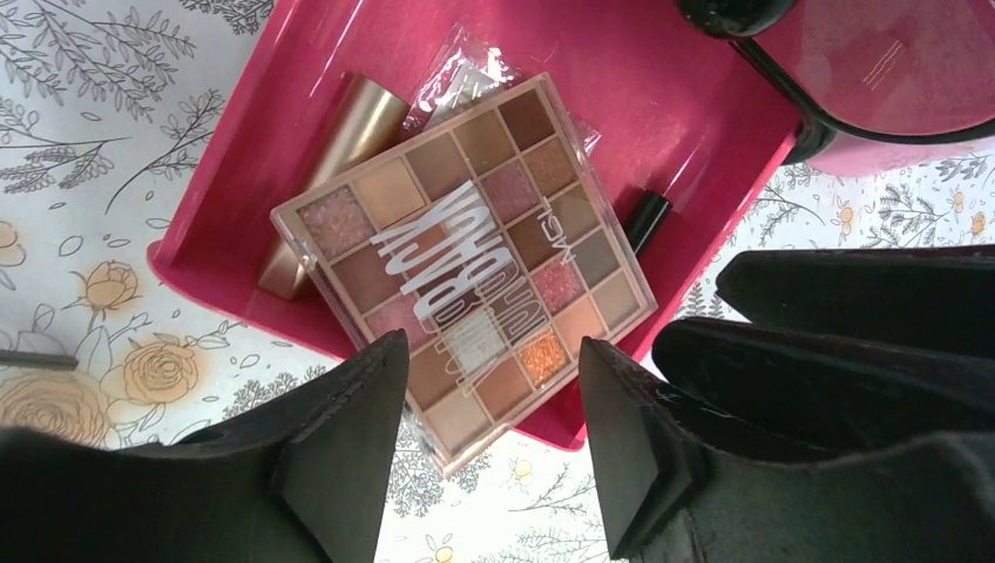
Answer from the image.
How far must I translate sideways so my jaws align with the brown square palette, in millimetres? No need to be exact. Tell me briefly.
10 mm left, approximately.

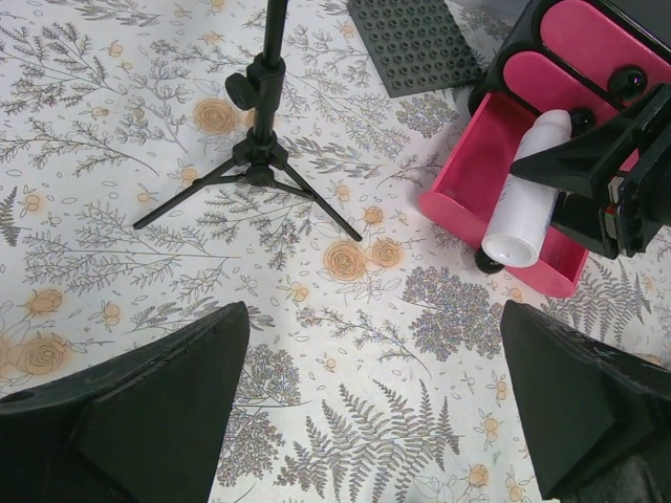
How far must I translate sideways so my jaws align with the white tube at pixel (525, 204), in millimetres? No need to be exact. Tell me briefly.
113 mm right, approximately.

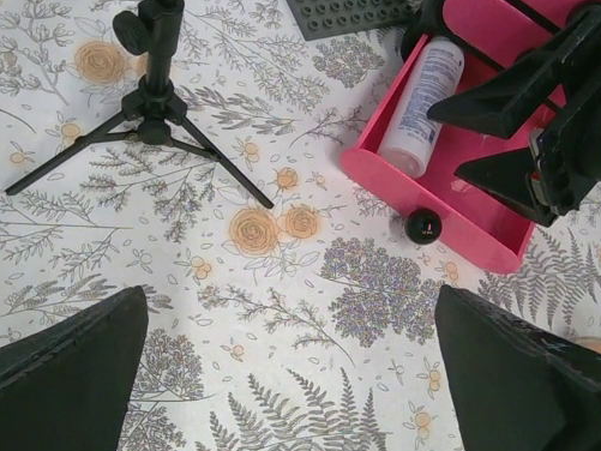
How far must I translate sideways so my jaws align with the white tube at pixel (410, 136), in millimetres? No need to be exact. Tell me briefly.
93 mm right, approximately.

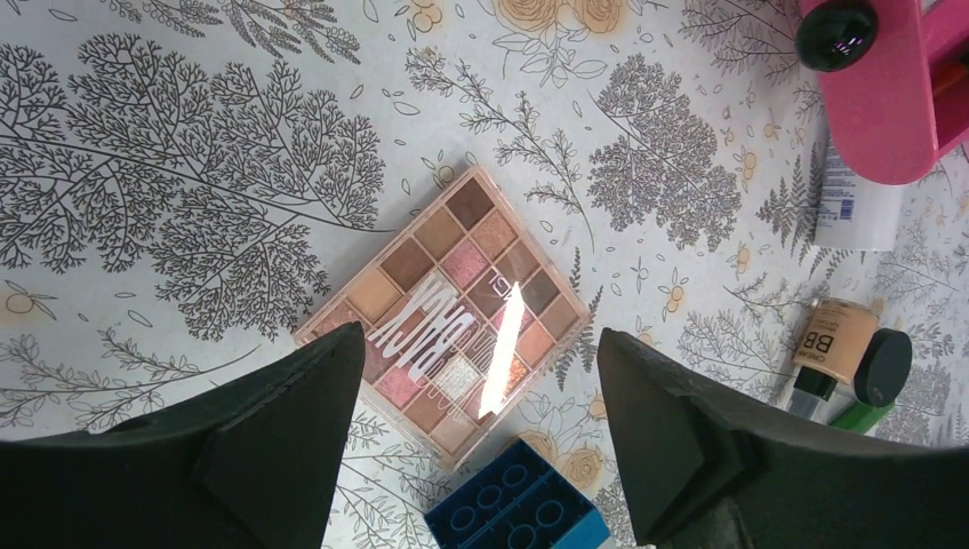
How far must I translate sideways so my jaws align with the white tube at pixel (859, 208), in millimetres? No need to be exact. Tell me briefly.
240 mm right, approximately.

